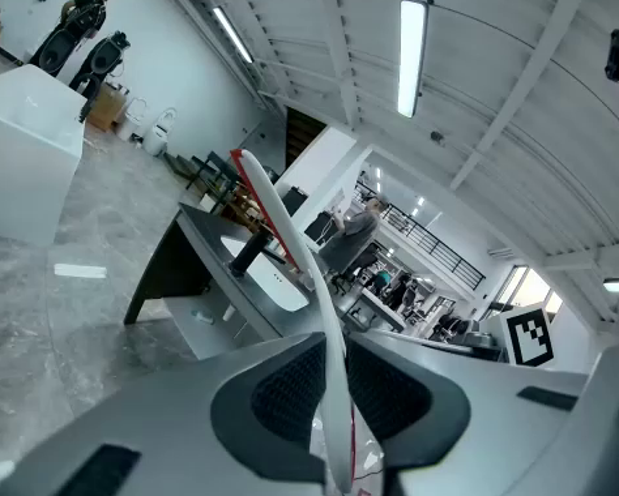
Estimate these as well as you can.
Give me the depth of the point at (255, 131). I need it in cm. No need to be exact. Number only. 540
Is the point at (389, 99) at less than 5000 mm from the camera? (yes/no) Yes.
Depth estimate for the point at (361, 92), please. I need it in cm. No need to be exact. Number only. 222
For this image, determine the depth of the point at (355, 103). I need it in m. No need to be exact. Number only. 2.55
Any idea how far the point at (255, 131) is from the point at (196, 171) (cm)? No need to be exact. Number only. 235
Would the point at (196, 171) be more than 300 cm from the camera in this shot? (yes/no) Yes.
